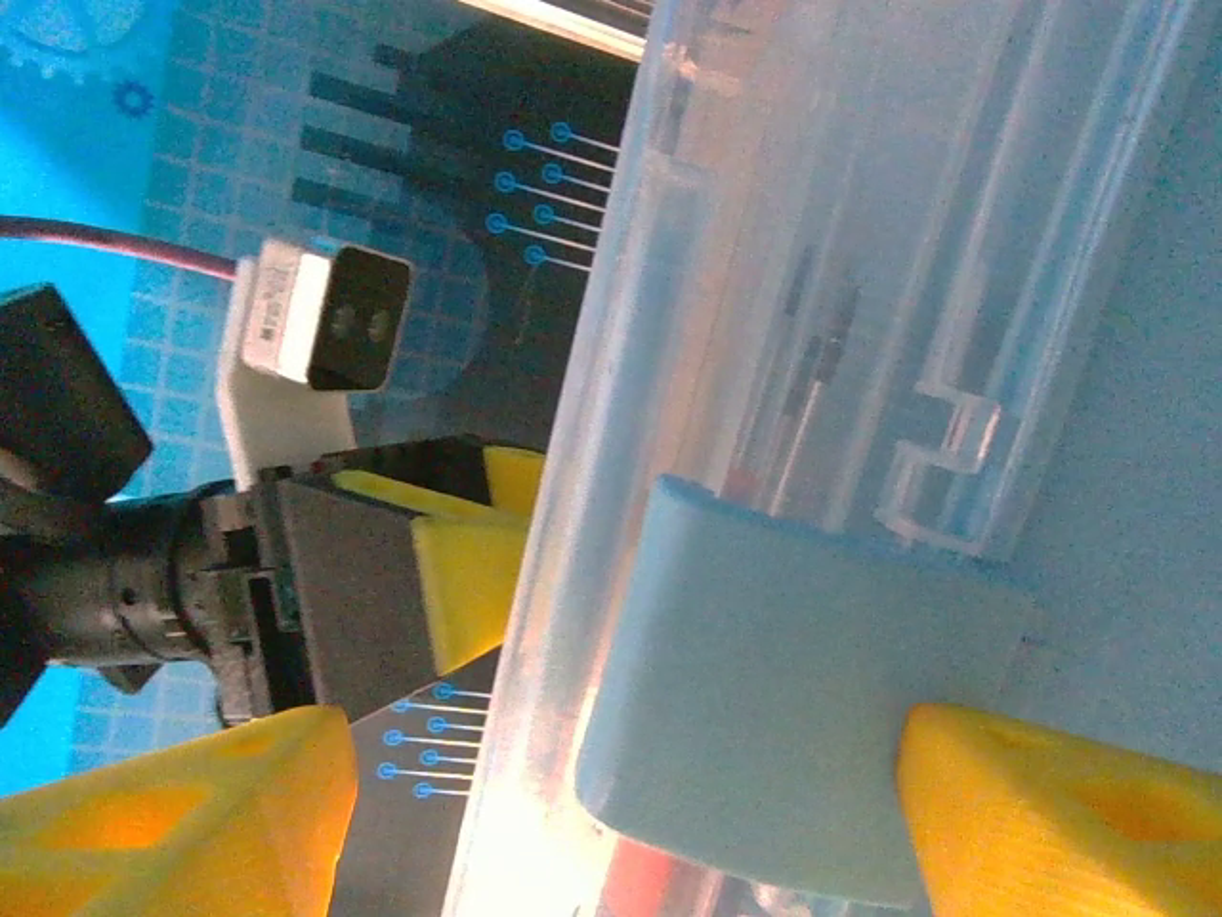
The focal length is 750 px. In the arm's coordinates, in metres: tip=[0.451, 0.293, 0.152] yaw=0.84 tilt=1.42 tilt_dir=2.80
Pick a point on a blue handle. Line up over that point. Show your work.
Blue handle: pixel (802, 709)
Going straight down, the gripper lands at: (744, 759)
Gap right in the image ≈ 0.010 m
Gap up in the image ≈ 0.004 m
Image right, in the arm's axes = (cos(yaw), sin(yaw)) = (cos(0.84), sin(0.84)) = (0.667, 0.745)
Image up, in the arm's axes = (-sin(yaw), cos(yaw)) = (-0.745, 0.667)
Move = gap right × image right + gap up × image up = 0.010 × (0.667, 0.745) + 0.004 × (-0.745, 0.667) = (0.004, 0.010) m
Target = tip + move = (0.451, 0.293) + (0.004, 0.010) = (0.455, 0.303) m
Length of the move = √(0.004² + 0.010²) = 0.011 m
Lined up before the move (within 0.02 m)? 0.011 < 0.02, so yes
